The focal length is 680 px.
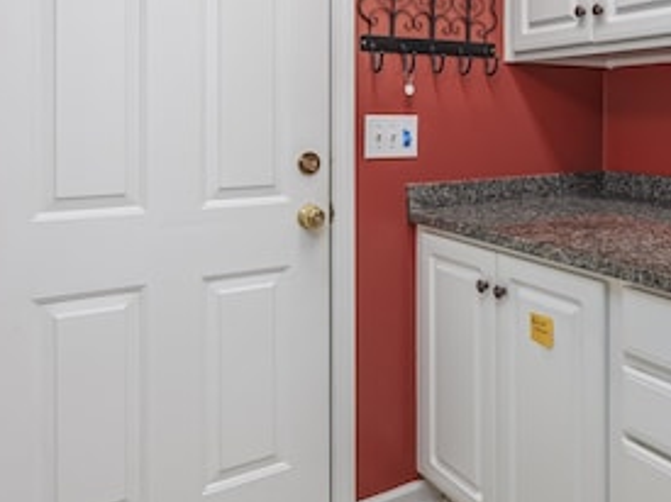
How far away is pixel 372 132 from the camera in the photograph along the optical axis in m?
1.92

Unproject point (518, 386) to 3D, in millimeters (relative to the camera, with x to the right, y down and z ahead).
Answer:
(444, 319, 1635)

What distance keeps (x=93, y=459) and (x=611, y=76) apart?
1.85 metres

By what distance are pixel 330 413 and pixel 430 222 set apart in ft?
1.93

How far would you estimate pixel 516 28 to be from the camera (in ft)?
6.56

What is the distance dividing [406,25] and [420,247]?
25.8 inches

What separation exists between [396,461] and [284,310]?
600 mm

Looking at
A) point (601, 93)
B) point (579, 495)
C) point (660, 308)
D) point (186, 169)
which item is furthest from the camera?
point (601, 93)

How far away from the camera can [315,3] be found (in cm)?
179

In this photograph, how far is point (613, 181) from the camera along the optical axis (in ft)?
7.16

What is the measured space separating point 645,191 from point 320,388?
1164mm

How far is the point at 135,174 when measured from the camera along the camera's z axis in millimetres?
1707

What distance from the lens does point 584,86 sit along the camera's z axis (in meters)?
2.18

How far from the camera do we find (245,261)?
72.5 inches

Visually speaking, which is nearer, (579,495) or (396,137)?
(579,495)

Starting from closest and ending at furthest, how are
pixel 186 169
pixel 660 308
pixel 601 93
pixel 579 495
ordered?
1. pixel 660 308
2. pixel 579 495
3. pixel 186 169
4. pixel 601 93

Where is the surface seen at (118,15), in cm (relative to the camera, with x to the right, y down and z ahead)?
(-49, -55, 162)

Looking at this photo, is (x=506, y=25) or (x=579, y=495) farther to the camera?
(x=506, y=25)

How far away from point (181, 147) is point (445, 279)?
2.52ft

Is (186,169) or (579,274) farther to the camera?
(186,169)

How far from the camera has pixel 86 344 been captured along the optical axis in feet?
5.70

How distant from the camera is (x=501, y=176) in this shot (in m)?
2.10

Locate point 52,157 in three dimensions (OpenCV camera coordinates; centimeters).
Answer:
(-60, -22, 164)
